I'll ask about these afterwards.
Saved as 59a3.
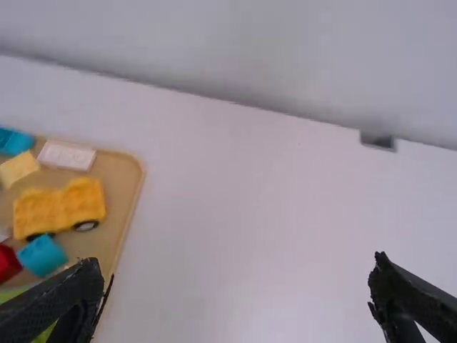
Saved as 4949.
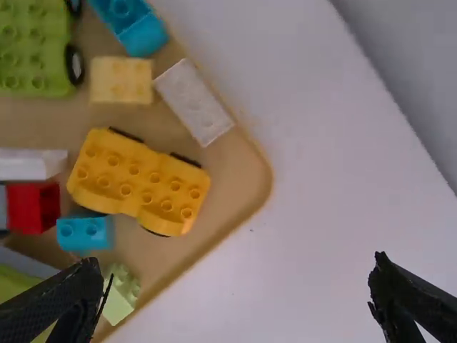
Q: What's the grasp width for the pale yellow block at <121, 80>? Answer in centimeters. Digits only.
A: 4.6
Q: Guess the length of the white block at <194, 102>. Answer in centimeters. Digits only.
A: 6.4
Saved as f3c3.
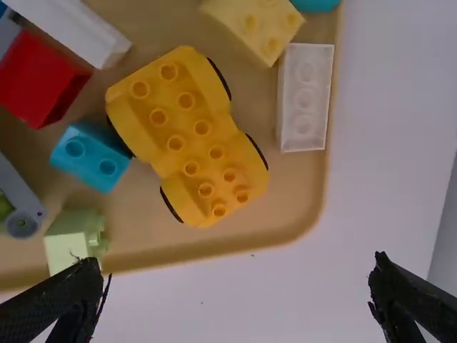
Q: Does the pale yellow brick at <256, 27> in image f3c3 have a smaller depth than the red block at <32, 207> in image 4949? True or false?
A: True
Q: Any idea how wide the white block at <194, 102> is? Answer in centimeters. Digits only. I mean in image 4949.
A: 3.2
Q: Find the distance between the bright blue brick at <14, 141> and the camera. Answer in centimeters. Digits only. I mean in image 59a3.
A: 34.9
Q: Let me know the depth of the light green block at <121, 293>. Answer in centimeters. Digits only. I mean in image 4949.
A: 20.8
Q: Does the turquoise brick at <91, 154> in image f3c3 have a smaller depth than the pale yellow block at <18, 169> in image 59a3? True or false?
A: True
